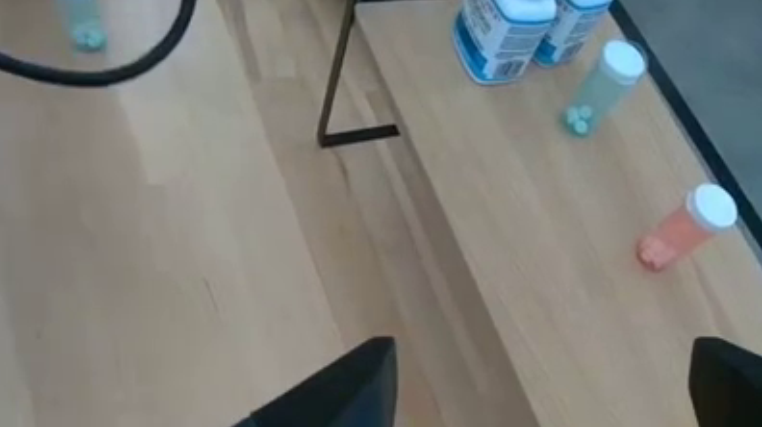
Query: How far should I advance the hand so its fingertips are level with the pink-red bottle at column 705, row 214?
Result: 218 mm
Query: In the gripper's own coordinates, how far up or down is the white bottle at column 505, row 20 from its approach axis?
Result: 60 mm up
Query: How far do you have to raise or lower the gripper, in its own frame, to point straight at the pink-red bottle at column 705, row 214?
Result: 36 mm down
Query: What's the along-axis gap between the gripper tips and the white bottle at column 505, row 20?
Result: 277 mm
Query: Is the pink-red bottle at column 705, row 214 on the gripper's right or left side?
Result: right
